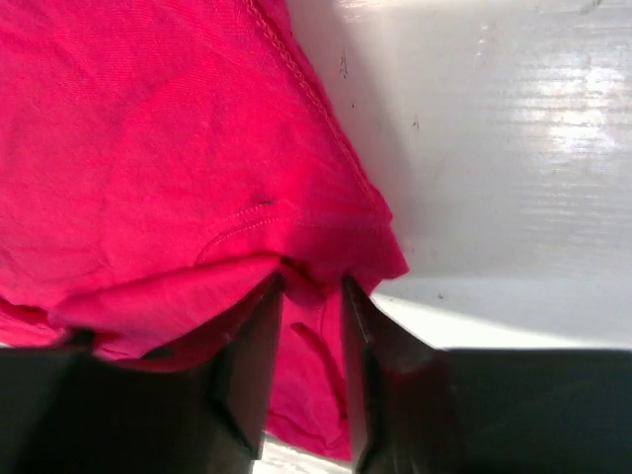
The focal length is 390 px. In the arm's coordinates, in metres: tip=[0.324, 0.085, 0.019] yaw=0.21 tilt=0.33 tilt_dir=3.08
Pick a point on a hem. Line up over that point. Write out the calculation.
Hem: at (341, 141)
Going straight down, the gripper lands at: (309, 283)
Gap right in the picture ≈ 0.010 m
Gap up in the picture ≈ 0.062 m
Picture right, in the arm's axes = (cos(yaw), sin(yaw)) = (cos(0.21), sin(0.21)) = (0.978, 0.208)
Picture up, in the arm's axes = (-sin(yaw), cos(yaw)) = (-0.208, 0.978)
Move = gap right × picture right + gap up × picture up = 0.010 × (0.978, 0.208) + 0.062 × (-0.208, 0.978) = (-0.003, 0.063) m
Goal = tip + move = (0.324, 0.085) + (-0.003, 0.063) = (0.321, 0.148) m
Distance to move = √((-0.003)² + 0.063²) = 0.063 m
Already lined up (within 0.02 m)? 0.063 ≥ 0.02, so no
